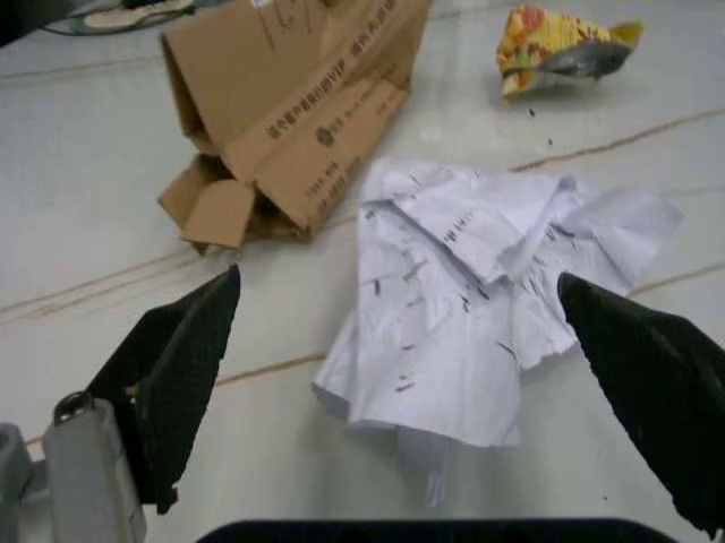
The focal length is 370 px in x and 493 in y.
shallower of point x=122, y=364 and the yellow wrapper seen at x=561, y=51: point x=122, y=364
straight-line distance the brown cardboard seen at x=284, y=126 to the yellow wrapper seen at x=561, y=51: 21 centimeters
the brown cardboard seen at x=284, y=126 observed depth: 24 centimeters
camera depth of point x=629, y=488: 12 centimeters
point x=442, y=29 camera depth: 42 centimeters
